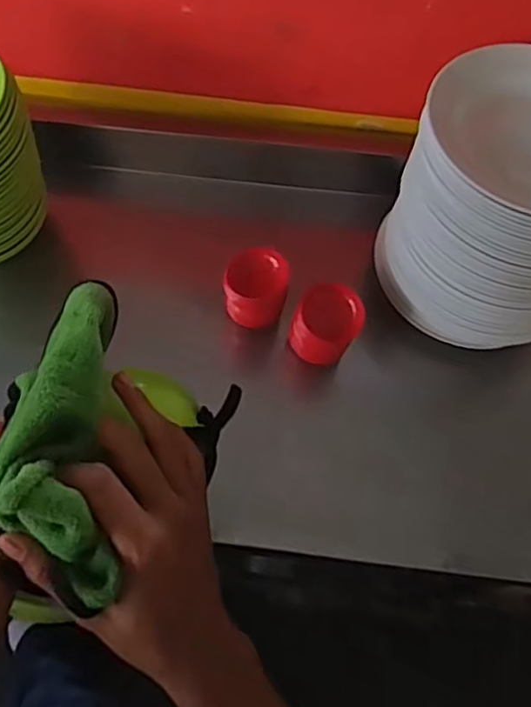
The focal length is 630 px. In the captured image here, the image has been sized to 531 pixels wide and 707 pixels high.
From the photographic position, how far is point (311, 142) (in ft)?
2.80

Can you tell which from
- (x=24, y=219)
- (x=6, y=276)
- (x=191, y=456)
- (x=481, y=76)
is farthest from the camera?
(x=6, y=276)

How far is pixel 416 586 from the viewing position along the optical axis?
1457 millimetres

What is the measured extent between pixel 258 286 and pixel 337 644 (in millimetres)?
1068

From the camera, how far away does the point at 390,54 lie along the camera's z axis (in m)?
0.69

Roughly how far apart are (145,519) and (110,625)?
57 millimetres

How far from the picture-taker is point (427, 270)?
0.69 metres

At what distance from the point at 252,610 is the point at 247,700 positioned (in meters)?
1.23

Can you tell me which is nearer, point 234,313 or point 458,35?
point 458,35

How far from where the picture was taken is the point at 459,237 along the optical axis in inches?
24.75

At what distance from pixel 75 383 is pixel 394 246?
1.494 ft

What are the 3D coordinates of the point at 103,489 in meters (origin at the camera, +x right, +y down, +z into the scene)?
(-0.087, 0.069, 0.352)

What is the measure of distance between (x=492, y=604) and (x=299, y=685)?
453mm

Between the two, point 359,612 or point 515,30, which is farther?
point 359,612

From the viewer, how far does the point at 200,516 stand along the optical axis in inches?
15.84

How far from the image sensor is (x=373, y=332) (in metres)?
0.88

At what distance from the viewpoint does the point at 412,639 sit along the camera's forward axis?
1.47 metres

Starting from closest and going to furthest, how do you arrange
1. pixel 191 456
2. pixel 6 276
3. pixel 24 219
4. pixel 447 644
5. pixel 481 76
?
pixel 191 456, pixel 481 76, pixel 24 219, pixel 6 276, pixel 447 644

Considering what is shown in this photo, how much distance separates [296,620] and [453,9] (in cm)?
131.1

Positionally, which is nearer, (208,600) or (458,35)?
(208,600)

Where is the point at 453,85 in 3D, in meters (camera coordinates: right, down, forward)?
(0.196, -0.277, 0.625)

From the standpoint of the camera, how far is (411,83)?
2.325 feet

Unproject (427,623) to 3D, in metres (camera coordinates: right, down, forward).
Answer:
(0.329, 0.536, 1.454)
